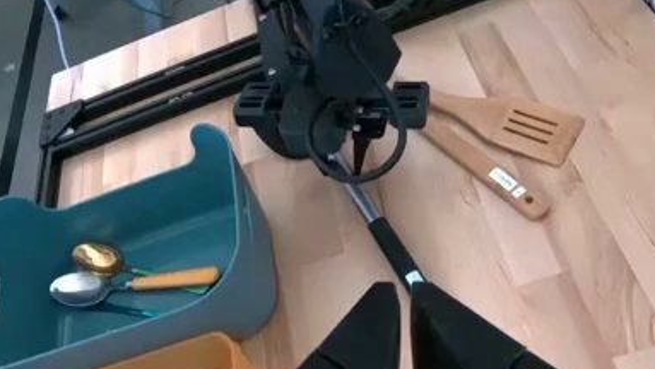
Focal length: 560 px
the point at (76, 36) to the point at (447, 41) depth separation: 193.2 cm
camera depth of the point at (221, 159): 53.5 cm
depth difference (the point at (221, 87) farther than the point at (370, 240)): 17.5 cm
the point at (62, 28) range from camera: 266.3 cm
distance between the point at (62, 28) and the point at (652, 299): 280.9 cm
